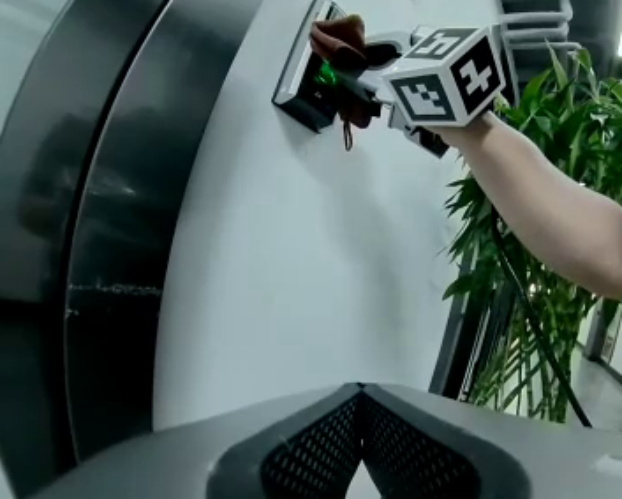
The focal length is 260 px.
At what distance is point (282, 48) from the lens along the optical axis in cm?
31.0

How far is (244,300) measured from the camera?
0.338 m

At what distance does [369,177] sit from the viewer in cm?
47.0

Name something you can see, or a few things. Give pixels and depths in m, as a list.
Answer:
- cloth (346,37): 0.257 m

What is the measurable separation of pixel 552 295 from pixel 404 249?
39.4 centimetres

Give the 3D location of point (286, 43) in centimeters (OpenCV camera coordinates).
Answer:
(-4.2, -27.4, 31.1)

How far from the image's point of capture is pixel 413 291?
672mm

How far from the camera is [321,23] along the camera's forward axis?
10.07 inches

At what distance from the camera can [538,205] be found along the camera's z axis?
212 mm

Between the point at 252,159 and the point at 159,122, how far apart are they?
4.83 inches

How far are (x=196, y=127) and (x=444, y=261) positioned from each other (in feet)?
2.687

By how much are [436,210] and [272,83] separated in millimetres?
569

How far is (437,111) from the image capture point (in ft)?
0.685

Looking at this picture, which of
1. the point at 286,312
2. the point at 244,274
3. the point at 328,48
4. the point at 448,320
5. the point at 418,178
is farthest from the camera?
the point at 448,320

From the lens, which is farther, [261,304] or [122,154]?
[261,304]

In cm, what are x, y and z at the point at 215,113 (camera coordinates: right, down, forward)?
(-10.8, -14.8, 27.7)

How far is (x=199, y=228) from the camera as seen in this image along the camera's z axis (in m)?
0.289

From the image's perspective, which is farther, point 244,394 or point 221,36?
point 244,394
